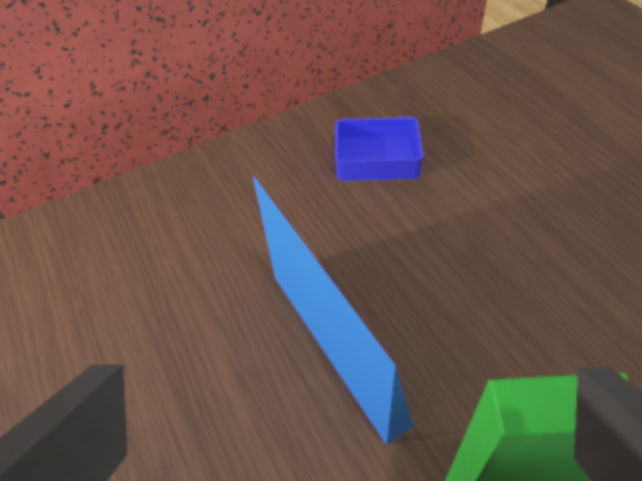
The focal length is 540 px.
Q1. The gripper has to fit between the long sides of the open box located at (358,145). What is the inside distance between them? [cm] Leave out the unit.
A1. 5

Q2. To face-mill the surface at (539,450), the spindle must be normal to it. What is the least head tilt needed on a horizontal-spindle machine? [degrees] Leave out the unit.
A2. 0

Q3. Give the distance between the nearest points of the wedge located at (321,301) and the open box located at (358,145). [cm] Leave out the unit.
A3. 9

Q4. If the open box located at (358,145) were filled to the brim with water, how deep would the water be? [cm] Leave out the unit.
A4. 2

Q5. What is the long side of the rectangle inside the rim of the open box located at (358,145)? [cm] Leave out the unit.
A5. 6

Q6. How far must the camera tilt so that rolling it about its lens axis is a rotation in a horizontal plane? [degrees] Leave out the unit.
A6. 38

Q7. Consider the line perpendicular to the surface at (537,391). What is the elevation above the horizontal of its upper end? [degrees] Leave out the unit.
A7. 90

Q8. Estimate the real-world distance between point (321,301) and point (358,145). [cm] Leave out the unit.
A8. 20

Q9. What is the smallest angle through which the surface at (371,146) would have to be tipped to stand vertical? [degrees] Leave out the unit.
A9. 90

